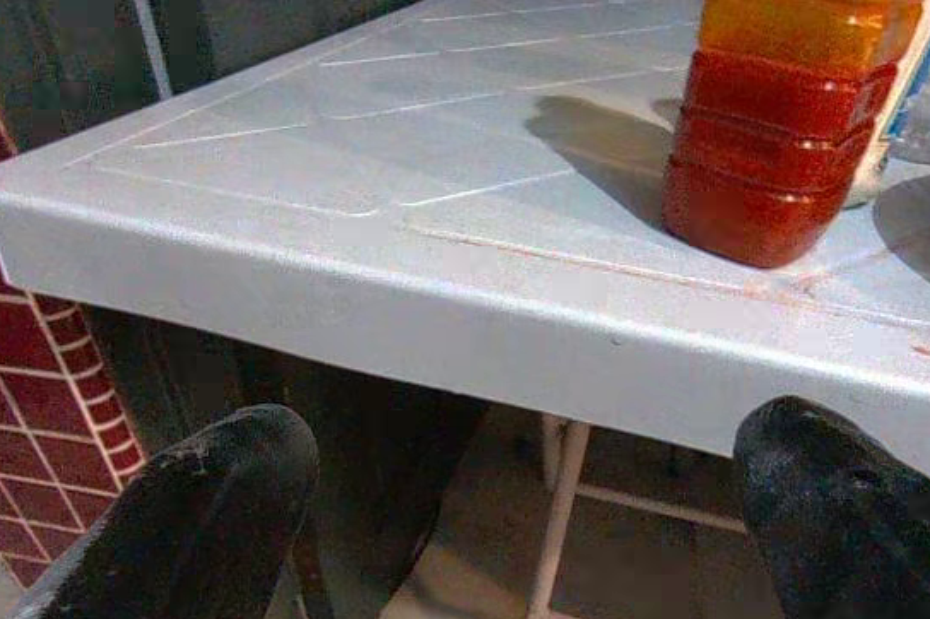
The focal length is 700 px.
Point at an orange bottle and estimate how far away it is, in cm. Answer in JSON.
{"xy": [790, 76], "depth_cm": 20.1}
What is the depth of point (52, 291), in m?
0.28
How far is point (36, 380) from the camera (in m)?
0.38
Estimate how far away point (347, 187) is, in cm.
27.9
